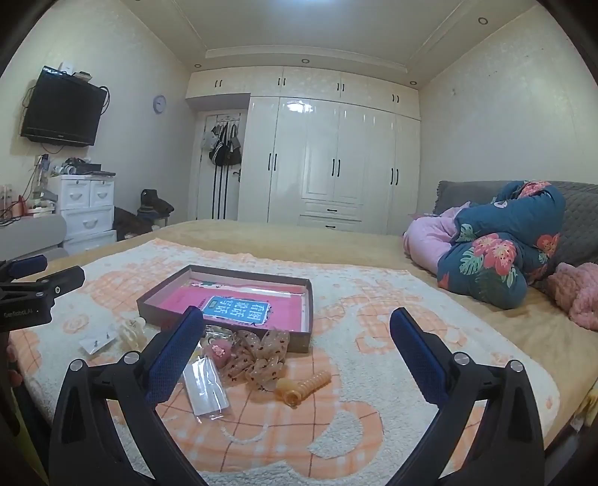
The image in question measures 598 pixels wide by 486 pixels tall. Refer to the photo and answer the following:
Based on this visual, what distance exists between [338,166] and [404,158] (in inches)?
36.91

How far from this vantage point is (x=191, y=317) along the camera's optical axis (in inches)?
3.66

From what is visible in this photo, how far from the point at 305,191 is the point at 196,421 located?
2.783m

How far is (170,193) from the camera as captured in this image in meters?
2.789

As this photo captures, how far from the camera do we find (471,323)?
38.1cm

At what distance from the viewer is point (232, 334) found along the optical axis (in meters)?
0.307

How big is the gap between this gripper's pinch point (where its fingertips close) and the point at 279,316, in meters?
0.308

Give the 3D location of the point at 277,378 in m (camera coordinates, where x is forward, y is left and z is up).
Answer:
(0.251, 0.024, -0.164)

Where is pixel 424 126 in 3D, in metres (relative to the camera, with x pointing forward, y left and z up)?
(2.484, -1.743, 1.632)

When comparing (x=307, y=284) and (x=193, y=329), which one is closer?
(x=193, y=329)

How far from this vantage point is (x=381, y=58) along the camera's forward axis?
2096mm

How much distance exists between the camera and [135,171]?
6.361ft

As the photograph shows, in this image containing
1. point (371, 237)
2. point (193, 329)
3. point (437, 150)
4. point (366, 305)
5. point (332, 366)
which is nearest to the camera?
point (193, 329)

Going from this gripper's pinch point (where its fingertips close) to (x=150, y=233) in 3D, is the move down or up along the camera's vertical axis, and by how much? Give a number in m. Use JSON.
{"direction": "up", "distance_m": 0.101}

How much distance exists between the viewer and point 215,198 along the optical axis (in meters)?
3.347

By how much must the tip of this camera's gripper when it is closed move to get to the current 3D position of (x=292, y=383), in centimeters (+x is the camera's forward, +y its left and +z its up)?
(9.6, 0.6, -11.7)

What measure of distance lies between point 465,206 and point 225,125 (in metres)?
3.344

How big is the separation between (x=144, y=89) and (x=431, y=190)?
3565 mm

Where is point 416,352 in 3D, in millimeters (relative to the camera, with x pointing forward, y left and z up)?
(76, -48, -43)

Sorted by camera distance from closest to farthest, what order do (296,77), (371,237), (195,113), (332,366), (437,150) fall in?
(332,366) → (371,237) → (437,150) → (296,77) → (195,113)

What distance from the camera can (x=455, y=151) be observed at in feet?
6.152

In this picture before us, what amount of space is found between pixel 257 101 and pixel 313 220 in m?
1.772

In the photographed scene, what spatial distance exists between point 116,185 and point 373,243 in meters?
2.351

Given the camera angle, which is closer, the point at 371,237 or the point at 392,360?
the point at 392,360

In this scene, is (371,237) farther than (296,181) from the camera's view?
No

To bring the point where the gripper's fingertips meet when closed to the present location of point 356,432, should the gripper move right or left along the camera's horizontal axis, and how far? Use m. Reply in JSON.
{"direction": "right", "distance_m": 0.059}

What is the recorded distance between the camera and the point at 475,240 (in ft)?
1.880
